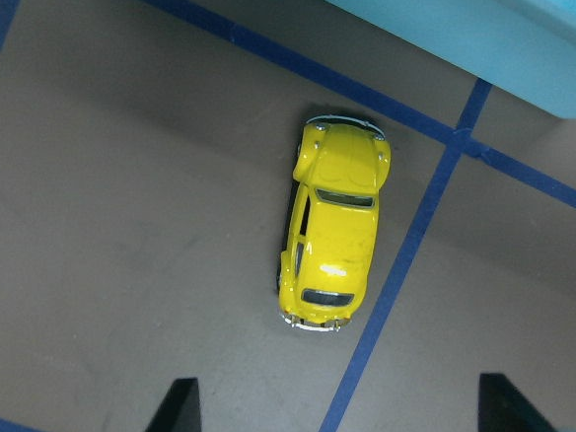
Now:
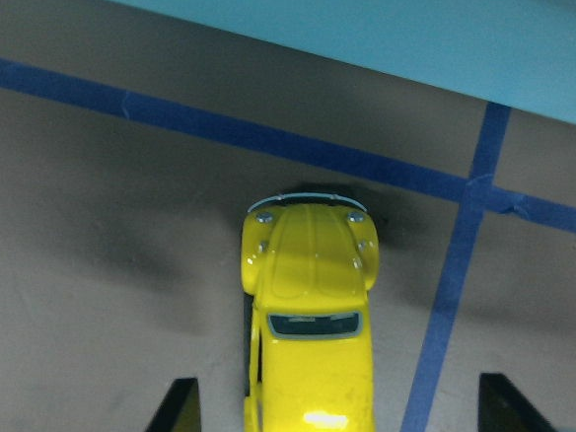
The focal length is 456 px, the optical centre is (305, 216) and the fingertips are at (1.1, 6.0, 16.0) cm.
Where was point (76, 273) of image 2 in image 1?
[178, 146]
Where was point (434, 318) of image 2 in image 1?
[415, 221]
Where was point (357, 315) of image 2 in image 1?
[371, 198]
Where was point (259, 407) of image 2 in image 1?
[300, 249]
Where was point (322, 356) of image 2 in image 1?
[347, 217]
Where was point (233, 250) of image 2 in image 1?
[289, 149]
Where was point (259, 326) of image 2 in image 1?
[307, 196]
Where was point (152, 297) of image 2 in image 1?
[228, 172]
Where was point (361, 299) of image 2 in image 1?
[375, 190]
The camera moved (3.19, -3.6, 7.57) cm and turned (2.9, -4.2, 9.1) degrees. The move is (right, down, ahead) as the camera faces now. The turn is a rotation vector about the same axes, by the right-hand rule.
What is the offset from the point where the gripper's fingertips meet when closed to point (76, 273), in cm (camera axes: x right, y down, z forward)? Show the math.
In image 1: (178, 146)
Lens distortion: small
Corrected for the turn = (178, 146) rotated by (-2.9, 4.2, -9.1) degrees = (206, 188)
Disparity in x = 206 - 76 = 130 px
Pixels from centre = 206 - 305 = -99 px
Depth = (focal length · move right - pixels from centre · move ahead) / disparity = (456 · 3.19 - (-99) · 7.57) / 130 = (1454.64 - (-749.43)) / 130 = 2204.07 / 130 = 17.0 cm
Right of the camera = (x - centre x) · depth / focal length = (76 - 305) · 17.0 / 456 = -8.5 cm
Down from the camera = (y - centre y) · depth / focal length = (273 - 216) · 17.0 / 456 = 2.1 cm
From the fingertips = (right, down, depth) - fingertips = (-8.5, 2.1, 17.0) - (1.1, 6.0, 16.0) = (-9.6, -3.9, 1.0) cm
Between the fingers? no
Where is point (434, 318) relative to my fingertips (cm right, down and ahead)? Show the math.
In image 1: (415, 221)
Lens distortion: small
Corrected for the turn = (415, 221) rotated by (-2.9, 4.2, -9.1) degrees = (452, 224)
Disparity in y = 224 - 318 = -94 px
Pixels from centre = 224 - 216 = 8 px
Depth = (focal length · move down - pixels from centre · move ahead) / disparity = (456 · (-3.6) - 8 · 7.57) / (-94) = (-1641.6 - 60.56) / (-94) = -1702.16 / (-94) = 18.1 cm
Right of the camera = (x - centre x) · depth / focal length = (434 - 305) · 18.1 / 456 = 5.1 cm
Down from the camera = (y - centre y) · depth / focal length = (318 - 216) · 18.1 / 456 = 4.0 cm
From the fingertips = (right, down, depth) - fingertips = (5.1, 4.0, 18.1) - (1.1, 6.0, 16.0) = (4.0, -2.0, 2.1) cm
Between the fingers? no
